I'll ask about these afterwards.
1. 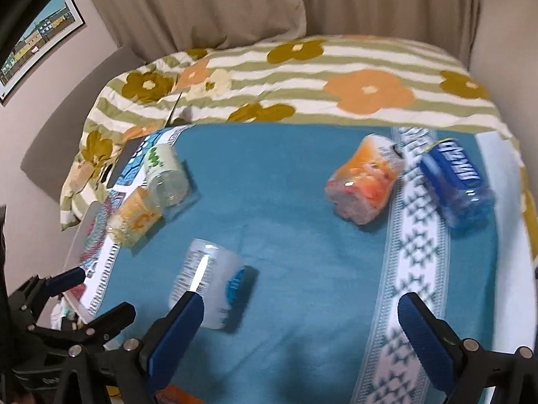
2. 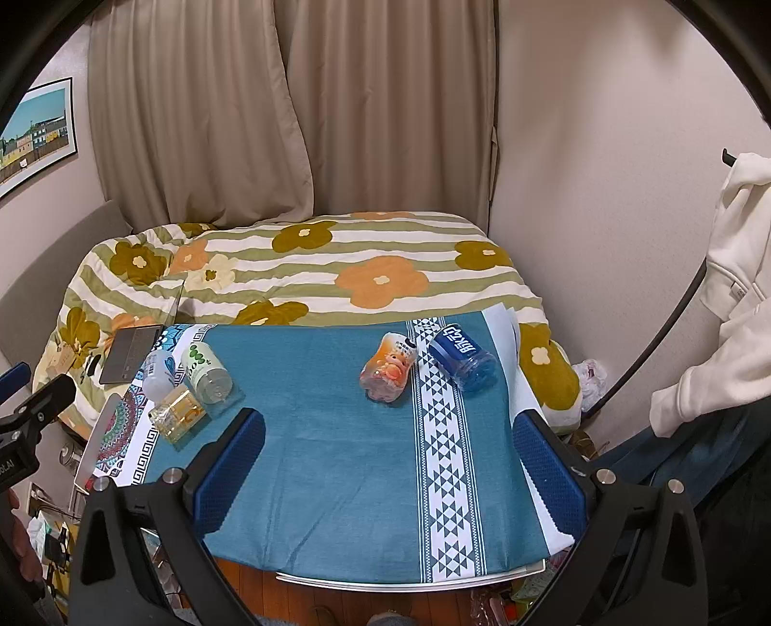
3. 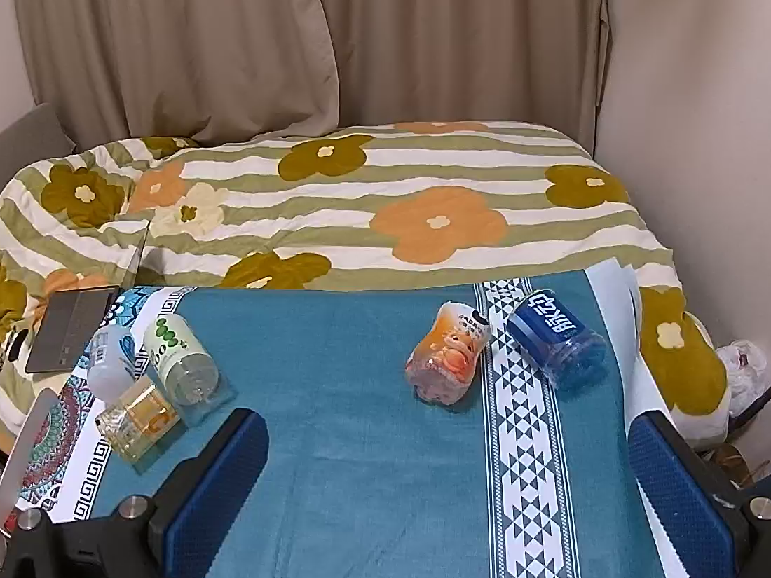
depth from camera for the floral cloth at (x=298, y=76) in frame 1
around 0.718 m
